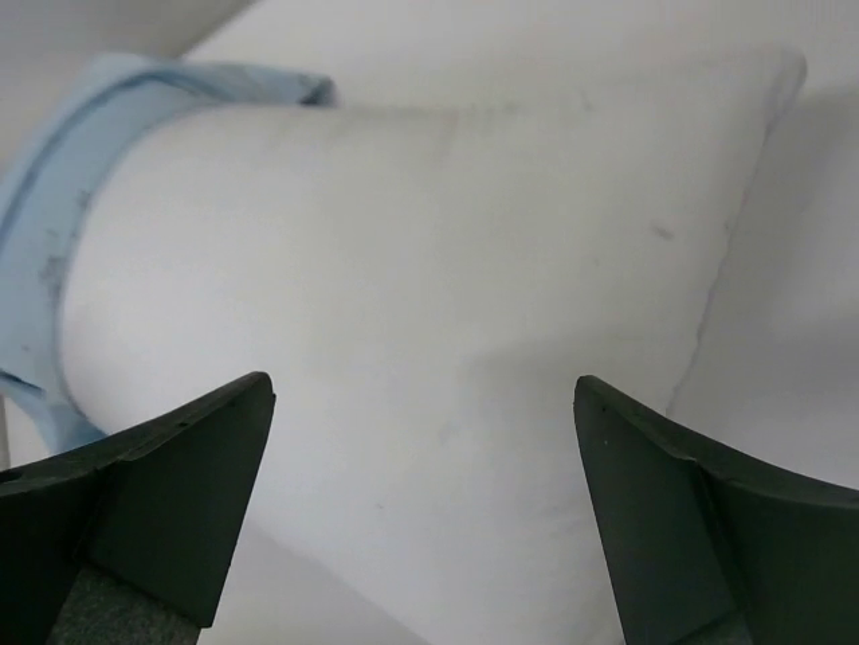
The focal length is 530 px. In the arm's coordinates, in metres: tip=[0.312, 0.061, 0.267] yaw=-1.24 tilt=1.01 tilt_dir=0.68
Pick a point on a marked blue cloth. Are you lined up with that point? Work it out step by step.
Marked blue cloth: pixel (117, 121)
Spot straight below the gripper: (527, 374)
Offset right in the picture ≈ -0.314 m
Offset up in the picture ≈ 0.175 m
Picture right, in the arm's axes = (cos(yaw), sin(yaw)) = (cos(-1.24), sin(-1.24)) = (0.325, -0.946)
Picture up, in the arm's axes = (-sin(yaw), cos(yaw)) = (0.946, 0.325)
Move = offset right × picture right + offset up × picture up = -0.314 × (0.325, -0.946) + 0.175 × (0.946, 0.325) = (0.063, 0.354) m
New position = tip + move = (0.312, 0.061) + (0.063, 0.354) = (0.375, 0.415) m
Distance to move = √(0.063² + 0.354²) = 0.360 m
Lined up (within 0.02 m)? 0.360 ≥ 0.02, so no
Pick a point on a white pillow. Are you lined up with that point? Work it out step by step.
White pillow: pixel (424, 272)
Spot straight below the gripper: (527, 374)
Offset right in the picture ≈ -0.050 m
Offset up in the picture ≈ 0.047 m
Picture right, in the arm's axes = (cos(yaw), sin(yaw)) = (cos(-1.24), sin(-1.24)) = (0.325, -0.946)
Picture up, in the arm's axes = (-sin(yaw), cos(yaw)) = (0.946, 0.325)
Move = offset right × picture right + offset up × picture up = -0.050 × (0.325, -0.946) + 0.047 × (0.946, 0.325) = (0.028, 0.063) m
New position = tip + move = (0.312, 0.061) + (0.028, 0.063) = (0.340, 0.124) m
Distance to move = √(0.028² + 0.063²) = 0.069 m
Lined up (within 0.02 m)? 0.069 ≥ 0.02, so no
